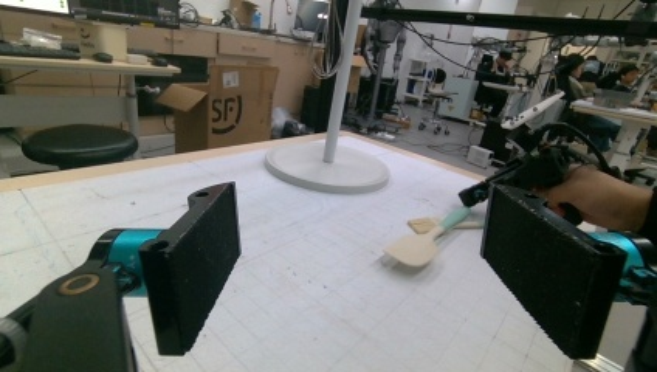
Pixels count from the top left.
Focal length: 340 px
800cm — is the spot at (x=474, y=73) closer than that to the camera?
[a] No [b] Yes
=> [b]
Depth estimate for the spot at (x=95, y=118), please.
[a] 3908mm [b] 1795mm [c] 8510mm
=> [b]
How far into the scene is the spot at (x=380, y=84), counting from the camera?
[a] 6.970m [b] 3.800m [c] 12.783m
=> [b]
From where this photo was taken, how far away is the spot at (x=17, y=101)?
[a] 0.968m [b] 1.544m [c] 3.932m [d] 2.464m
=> [b]
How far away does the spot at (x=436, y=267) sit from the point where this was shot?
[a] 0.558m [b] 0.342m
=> [b]
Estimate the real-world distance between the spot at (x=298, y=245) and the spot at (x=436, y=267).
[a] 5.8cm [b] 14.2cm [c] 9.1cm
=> [b]
